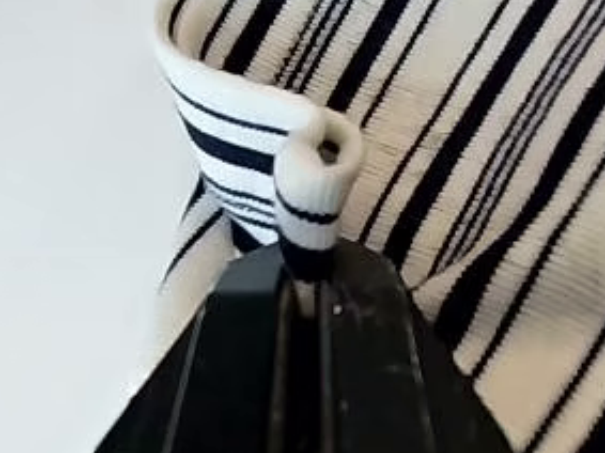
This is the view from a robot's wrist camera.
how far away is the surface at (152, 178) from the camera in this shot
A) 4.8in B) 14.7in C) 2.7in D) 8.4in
A
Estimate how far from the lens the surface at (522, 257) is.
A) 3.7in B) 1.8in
A
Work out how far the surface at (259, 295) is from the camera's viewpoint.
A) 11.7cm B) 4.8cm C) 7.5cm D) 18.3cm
C
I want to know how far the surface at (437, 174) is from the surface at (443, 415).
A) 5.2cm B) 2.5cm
A
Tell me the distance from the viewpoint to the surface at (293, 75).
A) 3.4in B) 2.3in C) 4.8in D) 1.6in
C
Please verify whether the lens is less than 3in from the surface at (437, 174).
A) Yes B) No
B
